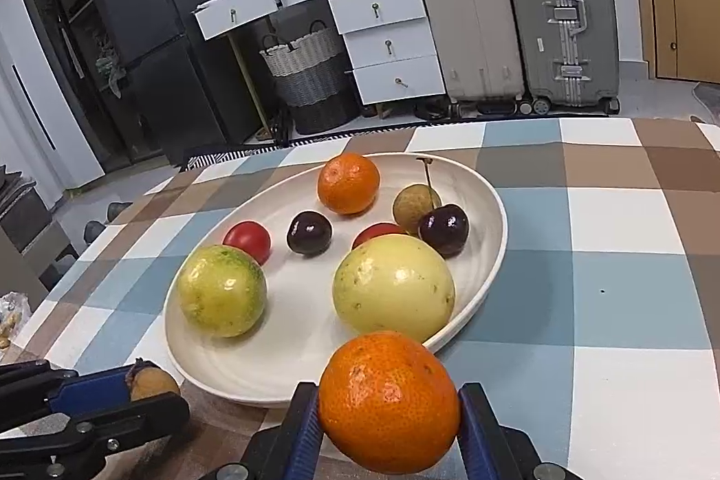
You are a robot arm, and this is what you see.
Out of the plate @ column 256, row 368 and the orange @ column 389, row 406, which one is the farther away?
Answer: plate
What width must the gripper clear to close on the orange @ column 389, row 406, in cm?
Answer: 3.9
